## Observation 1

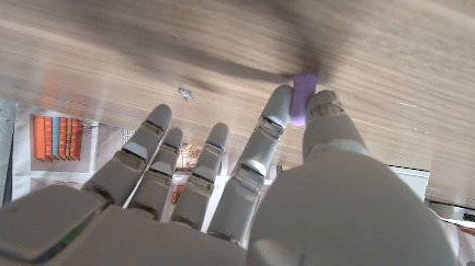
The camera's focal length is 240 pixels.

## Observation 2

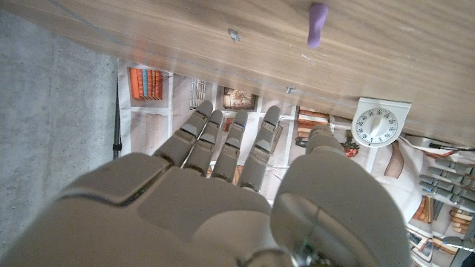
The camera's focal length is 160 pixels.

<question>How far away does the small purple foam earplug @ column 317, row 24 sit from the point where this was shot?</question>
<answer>Approximately 4.6 inches.</answer>
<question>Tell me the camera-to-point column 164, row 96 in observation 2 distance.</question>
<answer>Roughly 26.5 inches.</answer>
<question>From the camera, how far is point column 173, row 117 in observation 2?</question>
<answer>The depth is 27.1 inches.</answer>
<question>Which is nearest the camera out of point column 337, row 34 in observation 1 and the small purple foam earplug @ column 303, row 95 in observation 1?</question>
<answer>The nearer one is point column 337, row 34 in observation 1.</answer>
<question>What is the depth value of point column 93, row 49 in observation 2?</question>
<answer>21.4 inches or so.</answer>
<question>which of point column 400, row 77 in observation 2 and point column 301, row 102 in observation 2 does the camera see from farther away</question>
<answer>Point column 301, row 102 in observation 2 is further.</answer>
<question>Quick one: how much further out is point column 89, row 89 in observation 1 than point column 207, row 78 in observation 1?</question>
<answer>About 4.1 inches further away.</answer>
